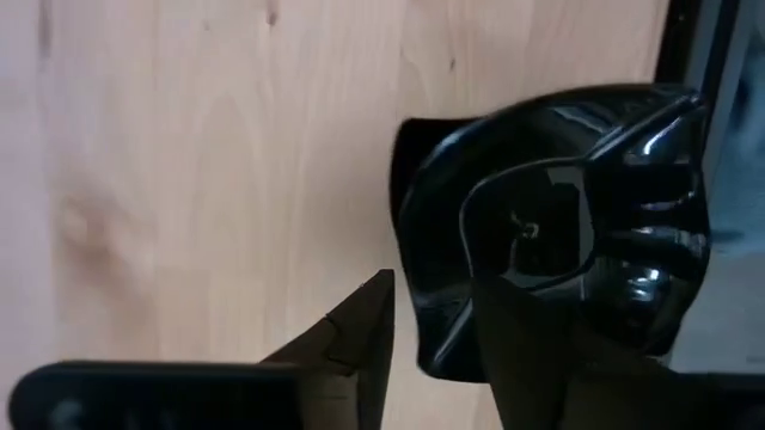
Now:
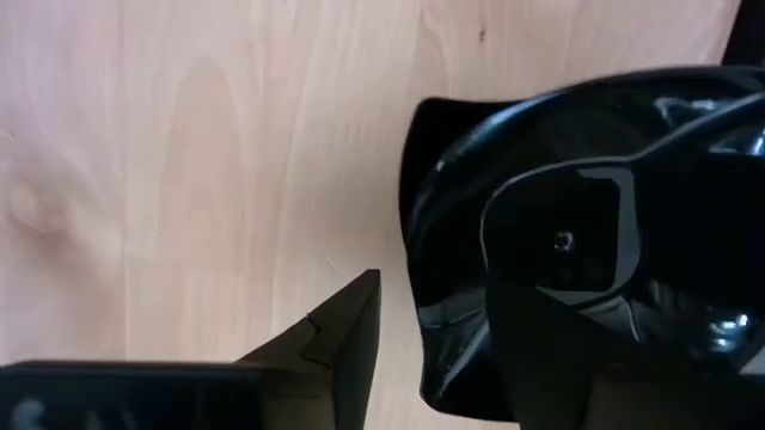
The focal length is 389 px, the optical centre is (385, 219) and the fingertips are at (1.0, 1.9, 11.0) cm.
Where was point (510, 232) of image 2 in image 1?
[480, 225]
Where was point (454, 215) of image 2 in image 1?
[433, 214]
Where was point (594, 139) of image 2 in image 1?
[546, 143]
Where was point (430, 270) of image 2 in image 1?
[420, 263]
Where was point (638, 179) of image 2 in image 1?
[586, 175]
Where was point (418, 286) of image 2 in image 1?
[407, 274]
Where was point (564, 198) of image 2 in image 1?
[528, 194]
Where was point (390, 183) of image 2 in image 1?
[382, 193]
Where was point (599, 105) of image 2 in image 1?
[548, 116]
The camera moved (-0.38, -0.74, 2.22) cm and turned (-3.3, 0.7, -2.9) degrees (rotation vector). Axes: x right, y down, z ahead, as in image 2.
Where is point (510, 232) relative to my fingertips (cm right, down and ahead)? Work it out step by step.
Same point in image 1: (480, 225)
Lens distortion: small
With the camera's turn undone = (480, 225) rotated by (3.3, -0.7, 2.9) degrees = (475, 207)
Parallax in x = 475 − 510 = -35 px
Pixels from centre = 475 − 385 = 90 px
Depth = (focal length × move right − pixels from centre × move ahead) / parallax = (389 × (-0.38) − 90 × 2.22) / (-35) = (-147.82 − 199.8) / (-35) = -347.62 / (-35) = 9.9 cm
Right of the camera = (x − centre x) × depth / focal length = (510 − 385) × 9.9 / 389 = 3.2 cm
Down from the camera = (y − centre y) × depth / focal length = (232 − 219) × 9.9 / 389 = 0.3 cm
Offset = (right, down, depth) − fingertips = (3.2, 0.3, 9.9) − (1.0, 1.9, 11.0) = (2.2, -1.6, -1.1) cm
Between the fingers? no
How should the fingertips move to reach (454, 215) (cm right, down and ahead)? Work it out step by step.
Same point in image 1: (433, 214)
Lens distortion: small
With the camera's turn undone = (433, 214) rotated by (3.3, -0.7, 2.9) degrees = (429, 194)
Parallax in x = 429 − 454 = -25 px
Pixels from centre = 429 − 385 = 44 px
Depth = (focal length × move right − pixels from centre × move ahead) / parallax = (389 × (-0.38) − 44 × 2.22) / (-25) = (-147.82 − 97.68) / (-25) = -245.5 / (-25) = 9.8 cm
Right of the camera = (x − centre x) × depth / focal length = (454 − 385) × 9.8 / 389 = 1.7 cm
Down from the camera = (y − centre y) × depth / focal length = (215 − 219) × 9.8 / 389 = -0.1 cm
Offset = (right, down, depth) − fingertips = (1.7, -0.1, 9.8) − (1.0, 1.9, 11.0) = (0.7, -2.0, -1.2) cm
Between the fingers? no
